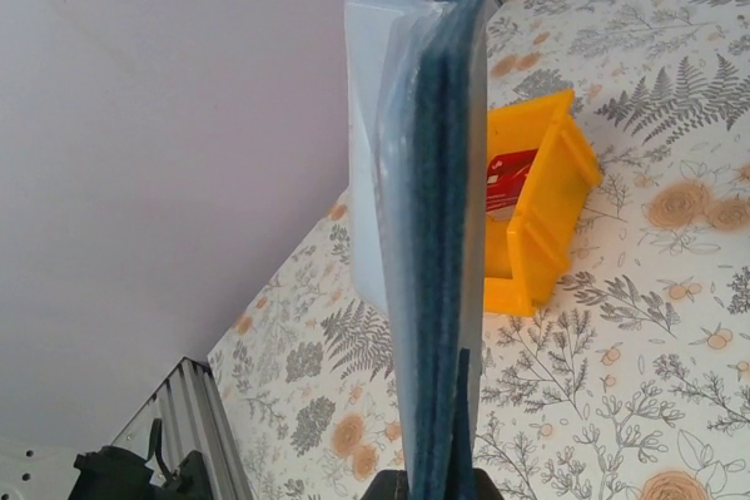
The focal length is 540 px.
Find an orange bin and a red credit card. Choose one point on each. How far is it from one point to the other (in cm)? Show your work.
Orange bin: pixel (526, 238), depth ≈ 39.1 cm
Red credit card: pixel (508, 168), depth ≈ 49.9 cm
Gap in the image plane ≈ 7.9 cm
Depth gap = 49.9 - 39.1 = 10.8 cm
Straight-line distance = √(gap in the image plane² + depth gap²) = √(7.9² + 10.8²) = 13.4 cm
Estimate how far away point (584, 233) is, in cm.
44.7
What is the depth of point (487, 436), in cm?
40.1
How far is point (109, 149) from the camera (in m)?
0.65
